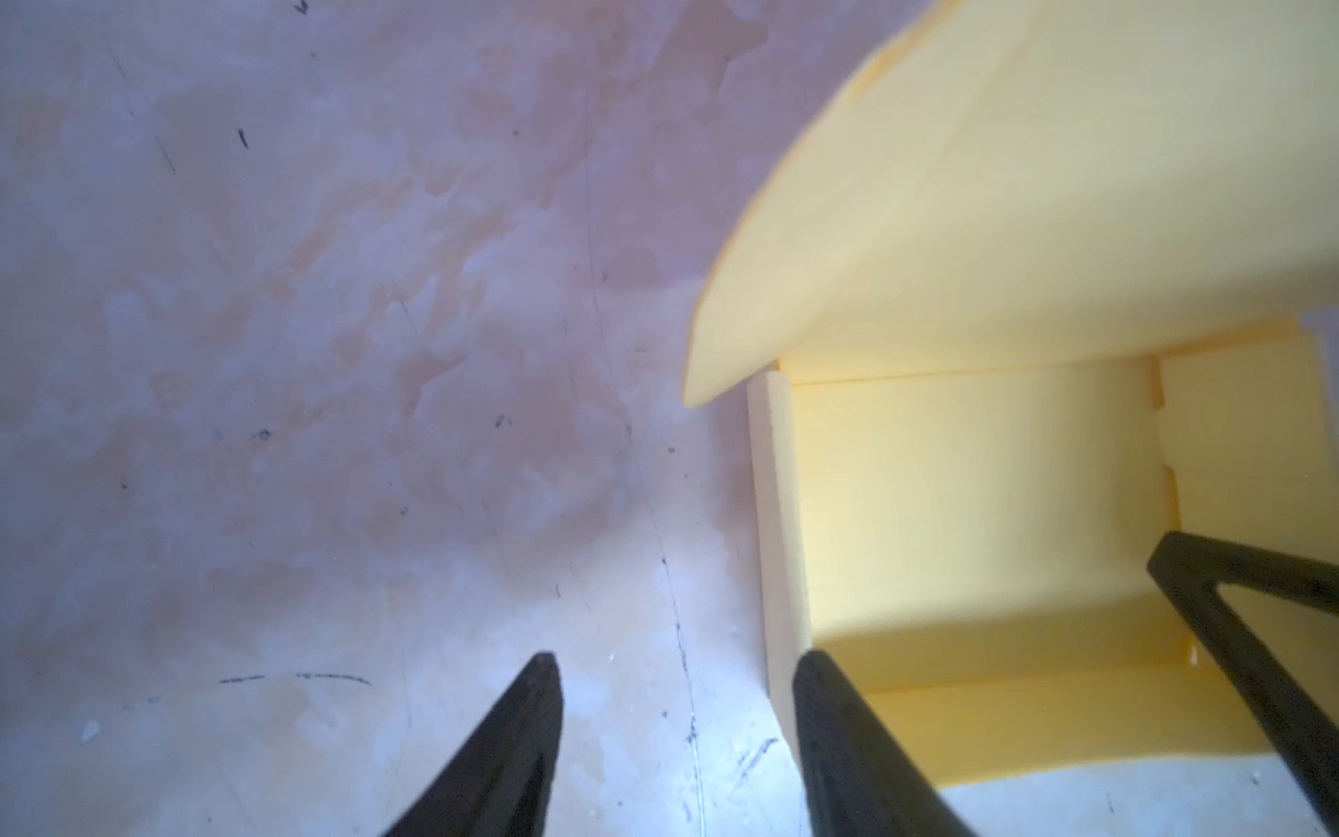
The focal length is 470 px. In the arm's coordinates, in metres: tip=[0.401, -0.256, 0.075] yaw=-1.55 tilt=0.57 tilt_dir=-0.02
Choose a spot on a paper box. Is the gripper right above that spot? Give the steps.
Paper box: pixel (978, 508)
Where the gripper would land: (670, 598)
Error right in the picture: about 0.107 m
Error up in the picture: about 0.027 m
Picture right, in the arm's axes = (cos(yaw), sin(yaw)) = (cos(-1.55), sin(-1.55)) = (0.021, -1.000)
Picture up, in the arm's axes = (-sin(yaw), cos(yaw)) = (1.000, 0.021)
Move = error right * picture right + error up * picture up = 0.107 * (0.021, -1.000) + 0.027 * (1.000, 0.021) = (0.029, -0.106) m
Target = tip + move = (0.401, -0.256) + (0.029, -0.106) = (0.430, -0.362) m
Length of the move = sqrt(0.029^2 + (-0.106)^2) = 0.110 m
Lined up (within 0.02 m)? 0.110 >= 0.02, so no
